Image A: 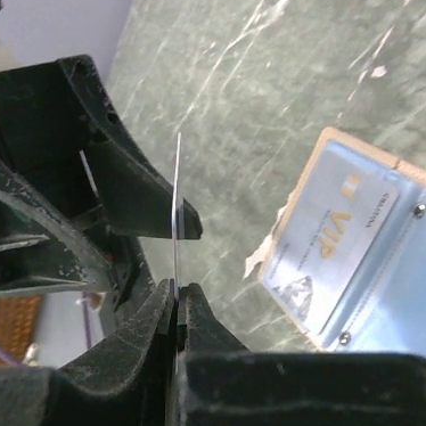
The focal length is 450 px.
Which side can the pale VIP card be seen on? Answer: right
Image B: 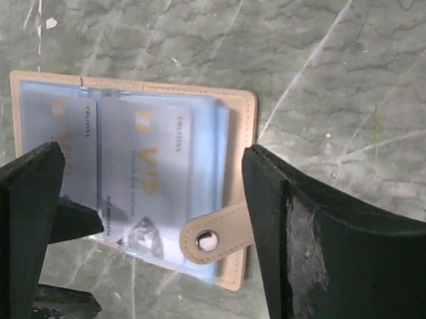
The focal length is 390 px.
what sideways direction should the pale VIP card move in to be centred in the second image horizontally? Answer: right
